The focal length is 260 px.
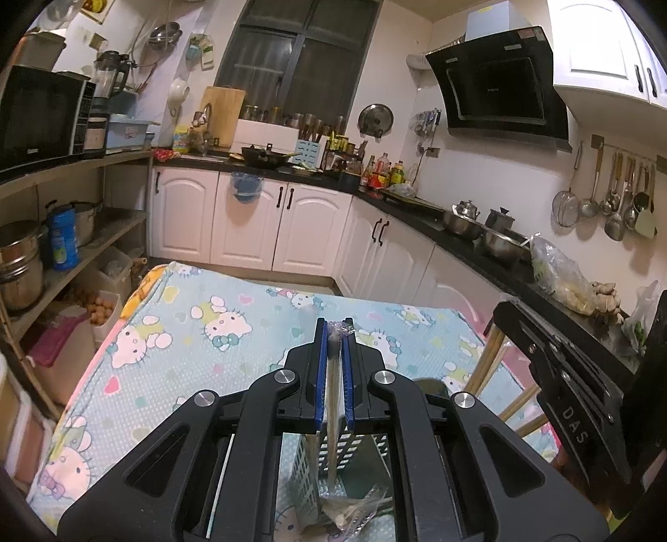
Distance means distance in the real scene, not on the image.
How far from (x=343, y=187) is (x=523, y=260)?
3.739ft

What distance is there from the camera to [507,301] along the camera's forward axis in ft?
0.446

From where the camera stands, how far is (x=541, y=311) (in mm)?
445

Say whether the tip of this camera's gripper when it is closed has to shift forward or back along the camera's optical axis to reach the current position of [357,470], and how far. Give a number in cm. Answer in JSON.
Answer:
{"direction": "forward", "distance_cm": 5.7}

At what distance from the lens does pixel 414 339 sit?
0.508 m

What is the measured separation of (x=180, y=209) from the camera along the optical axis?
1.292m

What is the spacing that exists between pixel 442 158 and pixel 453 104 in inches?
16.43

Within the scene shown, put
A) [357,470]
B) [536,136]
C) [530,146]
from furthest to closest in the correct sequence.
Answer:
[530,146]
[536,136]
[357,470]

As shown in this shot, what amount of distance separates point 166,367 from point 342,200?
1.420 m

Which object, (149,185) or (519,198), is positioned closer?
(519,198)

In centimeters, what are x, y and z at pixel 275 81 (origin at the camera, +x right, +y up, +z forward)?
(-47.5, 152.6, 168.3)

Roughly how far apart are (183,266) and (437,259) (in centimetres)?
78.0

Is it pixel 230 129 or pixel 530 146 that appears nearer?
pixel 530 146

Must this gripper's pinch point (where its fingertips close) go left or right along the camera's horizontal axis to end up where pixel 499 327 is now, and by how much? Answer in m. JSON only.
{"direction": "right", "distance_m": 0.108}

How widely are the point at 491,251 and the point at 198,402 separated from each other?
775 mm

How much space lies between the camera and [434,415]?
0.208 feet

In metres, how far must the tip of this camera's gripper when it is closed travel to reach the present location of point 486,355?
0.112

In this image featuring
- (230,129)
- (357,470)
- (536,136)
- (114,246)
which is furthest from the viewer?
(230,129)

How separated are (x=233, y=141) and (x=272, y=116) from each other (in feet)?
1.179

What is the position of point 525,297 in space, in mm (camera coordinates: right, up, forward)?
(469, -76, 494)

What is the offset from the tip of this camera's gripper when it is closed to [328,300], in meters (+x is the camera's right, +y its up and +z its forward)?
(-0.009, -0.041, 0.441)

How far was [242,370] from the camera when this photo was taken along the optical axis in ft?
1.074

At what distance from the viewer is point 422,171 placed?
178.9 cm

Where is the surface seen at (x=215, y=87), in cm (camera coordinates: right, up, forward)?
(-87.2, 132.7, 142.6)

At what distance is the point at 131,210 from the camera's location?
113.8 cm

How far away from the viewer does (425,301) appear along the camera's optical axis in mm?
885

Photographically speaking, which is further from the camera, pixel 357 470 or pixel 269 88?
pixel 269 88
